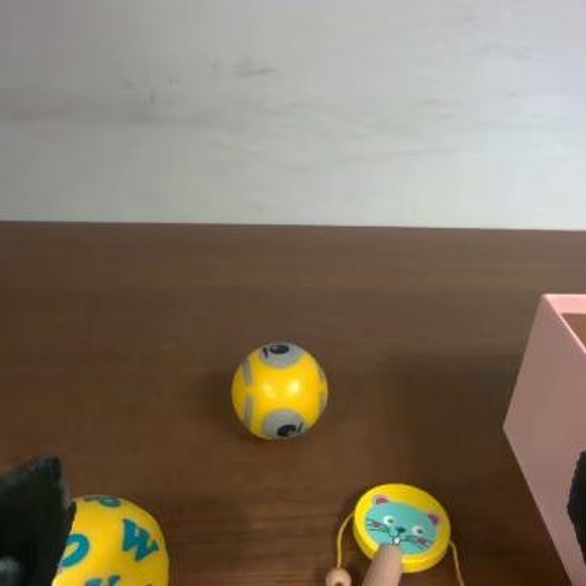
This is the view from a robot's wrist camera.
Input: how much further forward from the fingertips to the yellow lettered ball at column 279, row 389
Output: 7.0 inches
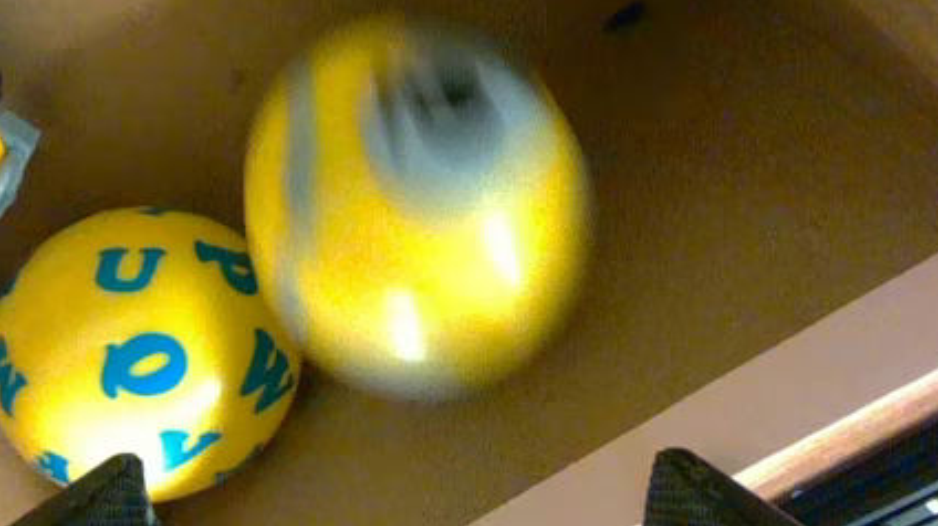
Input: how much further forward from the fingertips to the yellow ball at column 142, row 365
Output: 1.6 inches
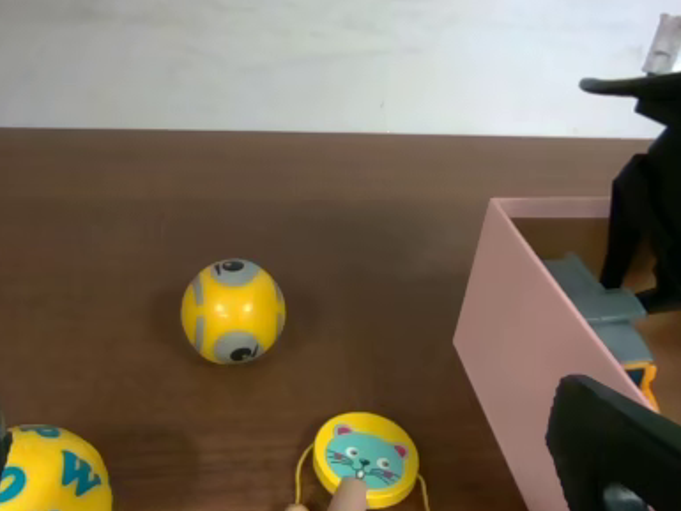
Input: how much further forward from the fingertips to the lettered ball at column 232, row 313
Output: 7.0 inches
